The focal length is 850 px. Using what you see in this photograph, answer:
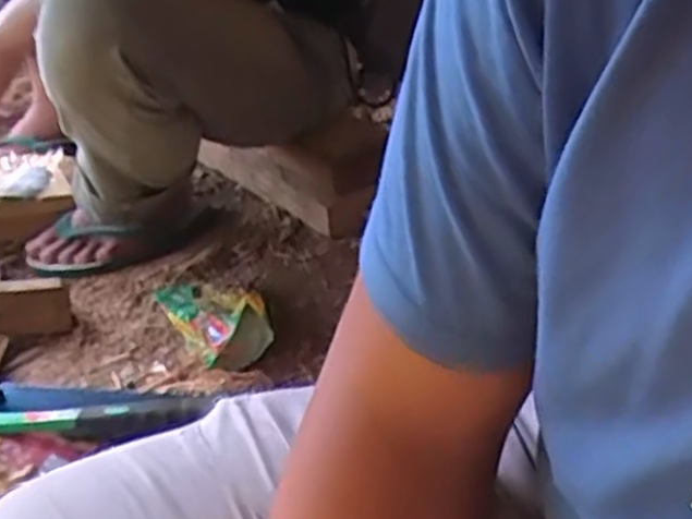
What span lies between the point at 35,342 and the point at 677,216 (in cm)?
83.1

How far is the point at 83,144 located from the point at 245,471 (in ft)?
1.596

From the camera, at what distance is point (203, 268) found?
107.3cm

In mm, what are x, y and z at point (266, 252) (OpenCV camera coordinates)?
(-104, -9, 1107)

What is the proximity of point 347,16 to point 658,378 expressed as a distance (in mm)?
914

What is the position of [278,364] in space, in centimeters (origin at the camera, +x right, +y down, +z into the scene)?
(-7.3, 11.4, 92.5)

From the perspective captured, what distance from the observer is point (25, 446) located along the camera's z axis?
31.19 inches

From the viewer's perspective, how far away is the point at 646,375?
28.7 cm

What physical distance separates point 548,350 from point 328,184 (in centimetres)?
80.3

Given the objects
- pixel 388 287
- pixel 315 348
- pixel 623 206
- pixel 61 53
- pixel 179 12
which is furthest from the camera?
pixel 315 348

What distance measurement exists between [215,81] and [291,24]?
0.192m

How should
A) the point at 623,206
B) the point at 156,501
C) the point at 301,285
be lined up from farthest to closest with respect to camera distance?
the point at 301,285 > the point at 156,501 > the point at 623,206

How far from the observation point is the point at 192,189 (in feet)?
4.157

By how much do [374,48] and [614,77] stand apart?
4.395 feet

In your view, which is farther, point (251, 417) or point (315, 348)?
point (315, 348)

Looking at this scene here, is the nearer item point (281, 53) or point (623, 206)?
point (623, 206)

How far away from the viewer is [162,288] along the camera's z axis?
1041 millimetres

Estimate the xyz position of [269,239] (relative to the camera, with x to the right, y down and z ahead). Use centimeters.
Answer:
(-10.1, -2.7, 112.7)

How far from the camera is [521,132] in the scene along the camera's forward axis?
0.299 m

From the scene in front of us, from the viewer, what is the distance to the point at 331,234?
1134mm

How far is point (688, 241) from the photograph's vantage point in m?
0.259

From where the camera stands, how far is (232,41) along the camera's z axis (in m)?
0.910

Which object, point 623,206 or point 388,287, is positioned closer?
point 623,206
